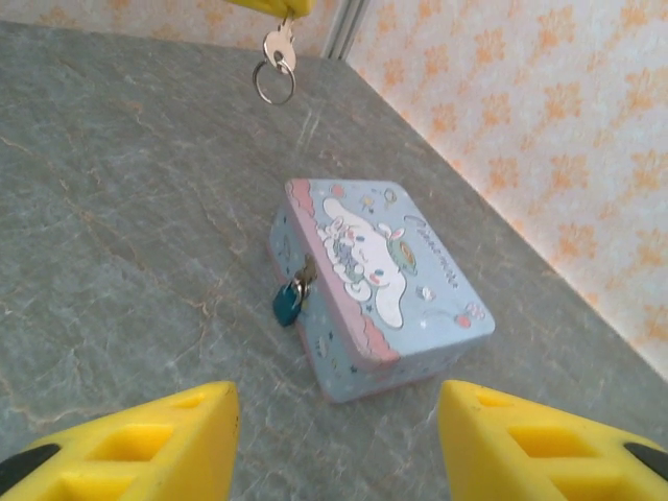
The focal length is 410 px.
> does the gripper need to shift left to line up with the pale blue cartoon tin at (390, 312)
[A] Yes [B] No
B
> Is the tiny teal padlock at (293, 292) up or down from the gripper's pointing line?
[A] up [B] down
B
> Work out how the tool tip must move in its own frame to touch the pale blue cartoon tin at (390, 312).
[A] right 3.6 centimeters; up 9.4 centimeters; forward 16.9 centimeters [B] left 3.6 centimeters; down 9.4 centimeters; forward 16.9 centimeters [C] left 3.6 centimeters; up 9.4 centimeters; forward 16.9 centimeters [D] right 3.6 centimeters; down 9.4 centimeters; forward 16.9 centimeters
D
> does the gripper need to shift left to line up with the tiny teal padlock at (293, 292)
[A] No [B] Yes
B
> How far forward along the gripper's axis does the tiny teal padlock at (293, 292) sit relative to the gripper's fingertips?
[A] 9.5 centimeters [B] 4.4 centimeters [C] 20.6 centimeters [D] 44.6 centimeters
C
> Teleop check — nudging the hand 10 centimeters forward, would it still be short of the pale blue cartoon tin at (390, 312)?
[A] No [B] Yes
B
